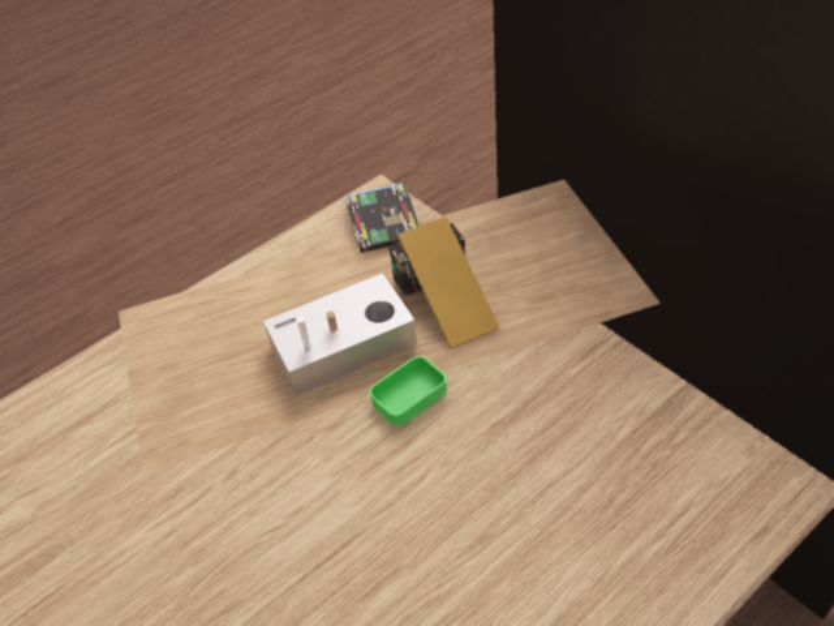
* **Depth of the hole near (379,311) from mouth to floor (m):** 0.029
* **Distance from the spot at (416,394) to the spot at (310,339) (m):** 0.145
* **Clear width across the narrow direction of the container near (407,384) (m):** 0.052
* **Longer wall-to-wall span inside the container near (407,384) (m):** 0.080
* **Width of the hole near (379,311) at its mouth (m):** 0.039
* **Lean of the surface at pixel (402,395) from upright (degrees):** 90
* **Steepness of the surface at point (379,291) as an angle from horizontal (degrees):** 0
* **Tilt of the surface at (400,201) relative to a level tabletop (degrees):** 11
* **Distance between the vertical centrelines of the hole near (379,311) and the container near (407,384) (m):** 0.104
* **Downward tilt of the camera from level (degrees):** 47
